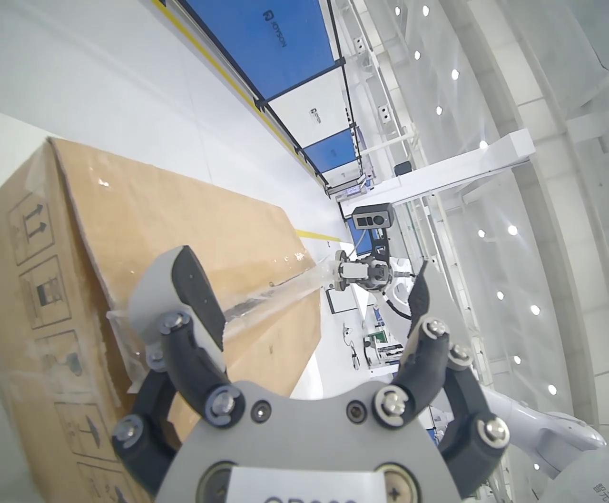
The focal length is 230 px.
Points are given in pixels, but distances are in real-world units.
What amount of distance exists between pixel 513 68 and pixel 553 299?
193.14 inches

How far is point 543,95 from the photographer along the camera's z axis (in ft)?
12.656

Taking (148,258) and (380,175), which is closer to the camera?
(148,258)

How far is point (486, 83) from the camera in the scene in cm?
448.7

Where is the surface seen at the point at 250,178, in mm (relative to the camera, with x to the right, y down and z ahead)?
(-537, -667, 2058)

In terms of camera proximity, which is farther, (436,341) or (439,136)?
(439,136)

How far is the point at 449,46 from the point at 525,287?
5.949m

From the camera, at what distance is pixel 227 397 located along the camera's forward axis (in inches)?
2.41

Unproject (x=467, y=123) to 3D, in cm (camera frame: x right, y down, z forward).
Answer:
(373.9, -306.5, 521.5)

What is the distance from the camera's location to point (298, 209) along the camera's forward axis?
10.476 feet

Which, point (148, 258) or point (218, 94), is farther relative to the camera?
point (218, 94)

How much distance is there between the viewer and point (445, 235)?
21.812 ft

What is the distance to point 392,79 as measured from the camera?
6057mm

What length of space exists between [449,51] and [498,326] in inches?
283.13

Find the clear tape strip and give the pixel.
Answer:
(285, 295)

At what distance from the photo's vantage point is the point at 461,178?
16.234 feet

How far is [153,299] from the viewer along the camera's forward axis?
0.079 metres

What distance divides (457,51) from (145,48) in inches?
254.97
